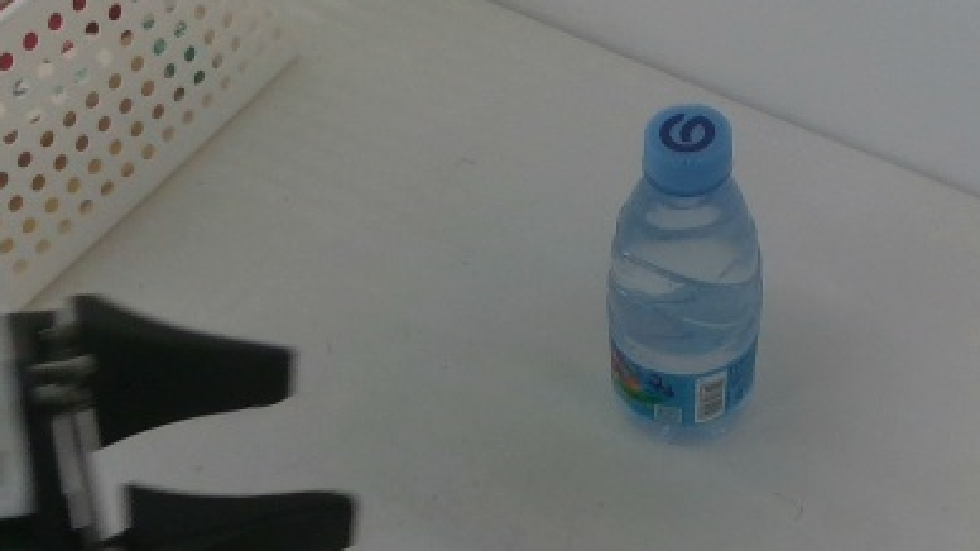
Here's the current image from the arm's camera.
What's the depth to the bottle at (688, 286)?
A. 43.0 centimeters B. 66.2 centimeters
A
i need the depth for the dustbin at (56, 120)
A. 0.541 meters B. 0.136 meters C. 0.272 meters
A
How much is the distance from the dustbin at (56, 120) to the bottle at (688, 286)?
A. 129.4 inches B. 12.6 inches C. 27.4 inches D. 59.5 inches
B
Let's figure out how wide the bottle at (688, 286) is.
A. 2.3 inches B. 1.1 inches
A
